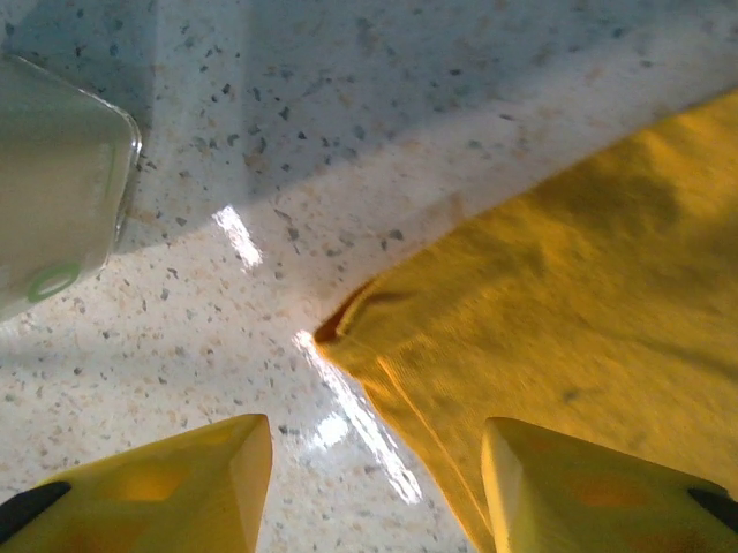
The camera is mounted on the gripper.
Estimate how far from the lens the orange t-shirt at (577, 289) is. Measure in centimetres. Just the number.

10.1

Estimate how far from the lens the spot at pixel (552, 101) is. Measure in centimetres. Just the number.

9.0

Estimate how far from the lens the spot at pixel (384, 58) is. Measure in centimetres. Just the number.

9.1

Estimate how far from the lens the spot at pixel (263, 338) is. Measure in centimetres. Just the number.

11.8

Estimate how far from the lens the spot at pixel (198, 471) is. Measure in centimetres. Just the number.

6.7

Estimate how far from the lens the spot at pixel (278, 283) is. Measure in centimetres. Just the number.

11.2

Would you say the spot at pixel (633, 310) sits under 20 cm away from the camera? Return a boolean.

True

